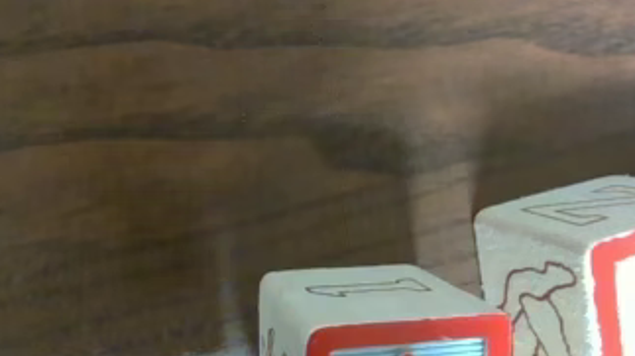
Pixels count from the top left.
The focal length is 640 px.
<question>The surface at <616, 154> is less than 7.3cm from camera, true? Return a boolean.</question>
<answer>false</answer>
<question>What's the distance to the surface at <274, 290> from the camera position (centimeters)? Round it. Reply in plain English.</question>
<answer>The surface at <274, 290> is at a depth of 10cm.</answer>
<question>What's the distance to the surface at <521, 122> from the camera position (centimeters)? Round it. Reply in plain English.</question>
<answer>In camera coordinates, the surface at <521, 122> has a depth of 12cm.</answer>
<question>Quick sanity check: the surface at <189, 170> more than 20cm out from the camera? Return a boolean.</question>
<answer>false</answer>
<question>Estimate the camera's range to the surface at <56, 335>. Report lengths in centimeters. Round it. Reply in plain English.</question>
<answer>The surface at <56, 335> is at a depth of 10cm.</answer>
